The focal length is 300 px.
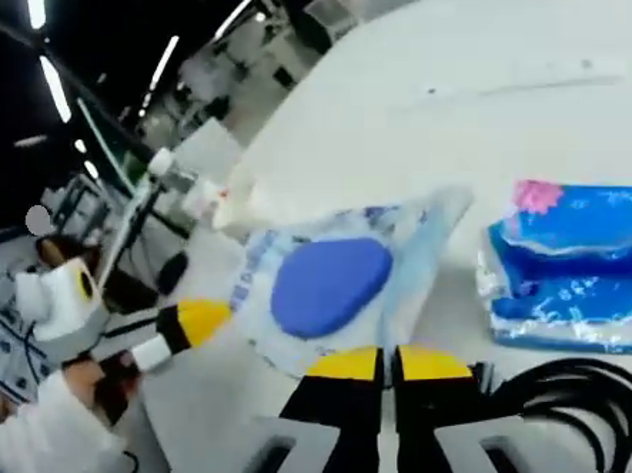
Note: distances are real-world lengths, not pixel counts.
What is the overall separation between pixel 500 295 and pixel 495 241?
0.104 feet

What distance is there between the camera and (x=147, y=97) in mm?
3982

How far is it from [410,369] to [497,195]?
0.546 feet

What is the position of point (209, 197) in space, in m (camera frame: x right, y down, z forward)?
(-0.125, -0.042, 0.332)

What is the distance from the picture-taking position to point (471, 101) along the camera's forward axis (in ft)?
0.87

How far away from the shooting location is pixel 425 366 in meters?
0.09

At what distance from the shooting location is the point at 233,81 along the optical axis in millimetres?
4045

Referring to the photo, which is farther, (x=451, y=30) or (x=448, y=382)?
(x=451, y=30)

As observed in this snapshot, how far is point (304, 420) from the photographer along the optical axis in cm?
7.0

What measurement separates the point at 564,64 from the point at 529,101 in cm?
7.6

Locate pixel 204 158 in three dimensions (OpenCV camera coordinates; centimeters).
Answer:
(-75.0, -48.5, 185.2)

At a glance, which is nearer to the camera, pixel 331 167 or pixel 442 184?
pixel 442 184

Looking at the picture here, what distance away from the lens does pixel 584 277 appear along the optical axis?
0.11 metres

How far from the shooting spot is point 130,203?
0.53 m

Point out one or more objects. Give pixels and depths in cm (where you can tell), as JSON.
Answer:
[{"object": "bag", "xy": [328, 284], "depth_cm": 18.2}, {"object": "blue tissue pack", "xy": [599, 262], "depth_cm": 10.2}, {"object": "coiled black cable", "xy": [592, 426]}]

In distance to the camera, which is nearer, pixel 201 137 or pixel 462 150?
pixel 462 150

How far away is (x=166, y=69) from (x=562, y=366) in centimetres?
527.5

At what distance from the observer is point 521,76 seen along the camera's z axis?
0.23 meters
